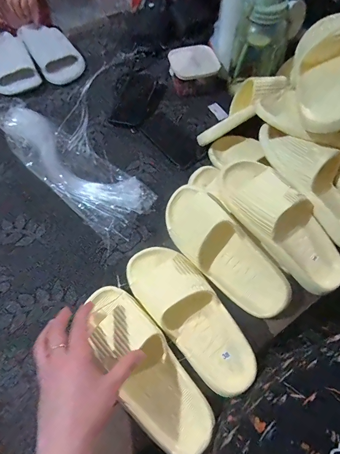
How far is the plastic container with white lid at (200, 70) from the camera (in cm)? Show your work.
Edges: (169, 71), (225, 71)
Real span ≈ 13.6 cm
Span in pixels = 225 - 169 = 56 px
Focal length ≈ 290 px
Depth = focal length × real span / span in pixels = 290 × 13.6 / 56 = 70.4 cm
